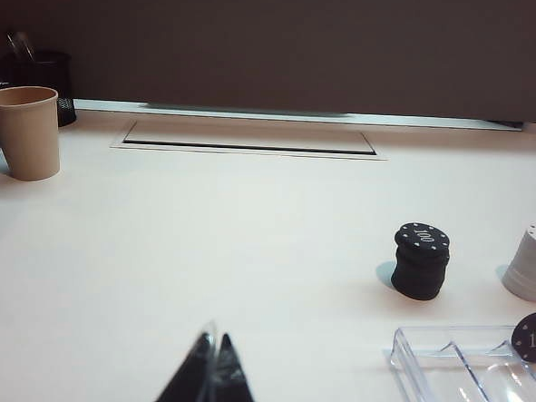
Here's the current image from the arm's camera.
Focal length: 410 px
The straight-line distance between the gripper tips and the paper cup at pixel 23,112 is 43 cm.
